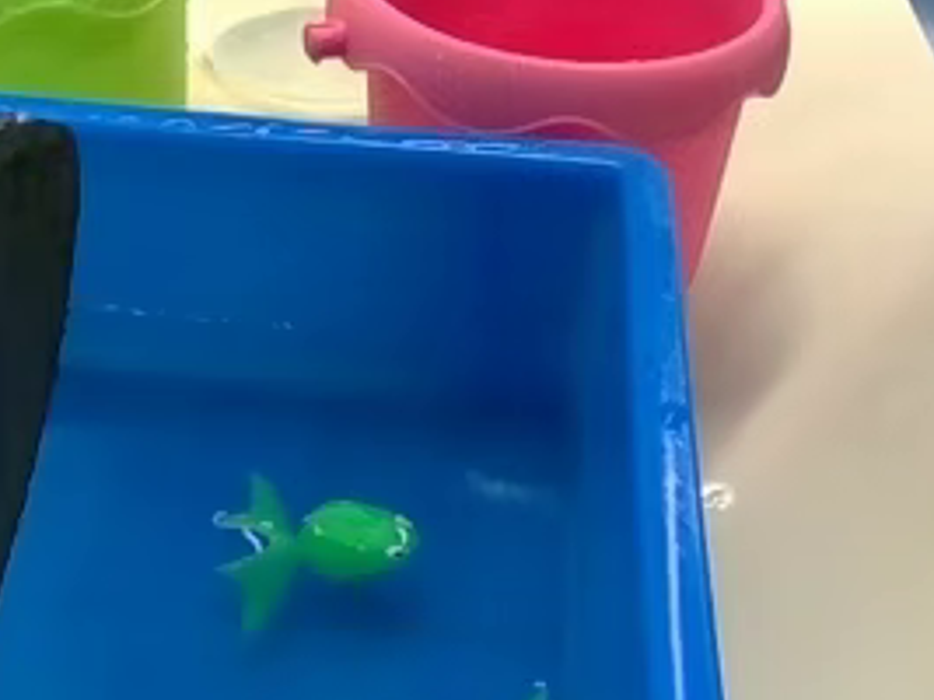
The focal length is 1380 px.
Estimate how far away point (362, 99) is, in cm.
43.7
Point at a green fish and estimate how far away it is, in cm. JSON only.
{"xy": [351, 537], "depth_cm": 26.8}
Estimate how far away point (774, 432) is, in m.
0.346
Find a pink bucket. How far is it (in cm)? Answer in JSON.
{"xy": [624, 26], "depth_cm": 37.9}
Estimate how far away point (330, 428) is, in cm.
31.1
